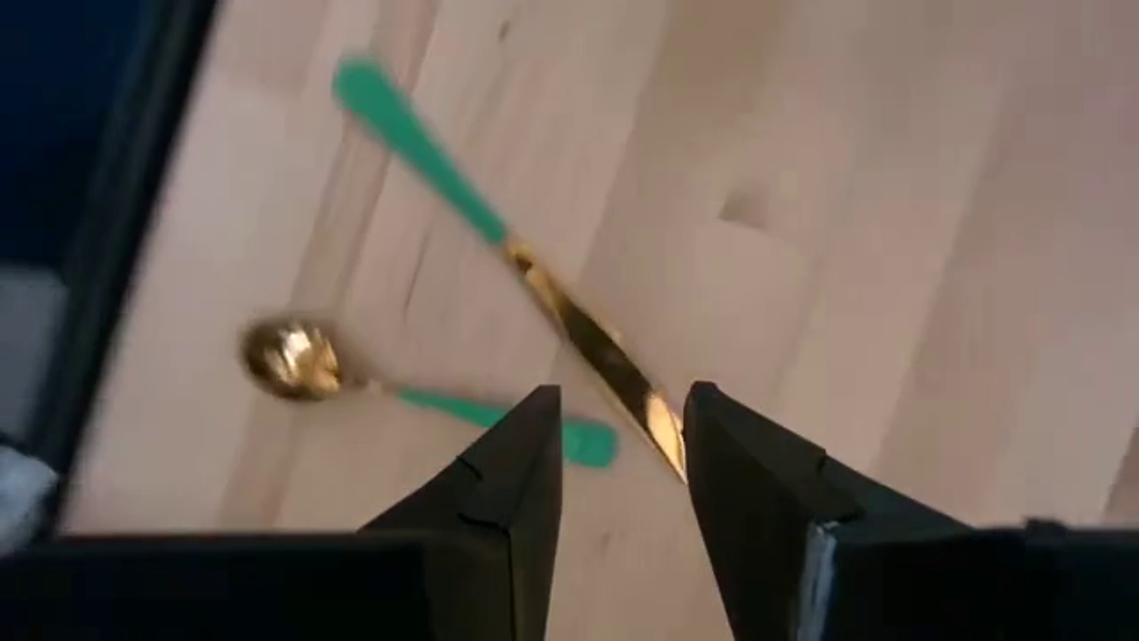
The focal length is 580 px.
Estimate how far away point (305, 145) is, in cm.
25.2
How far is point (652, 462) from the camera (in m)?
0.246
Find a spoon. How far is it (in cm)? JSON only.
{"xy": [290, 355], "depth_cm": 24.5}
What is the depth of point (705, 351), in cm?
24.4
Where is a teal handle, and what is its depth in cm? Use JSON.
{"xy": [365, 89], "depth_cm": 24.9}
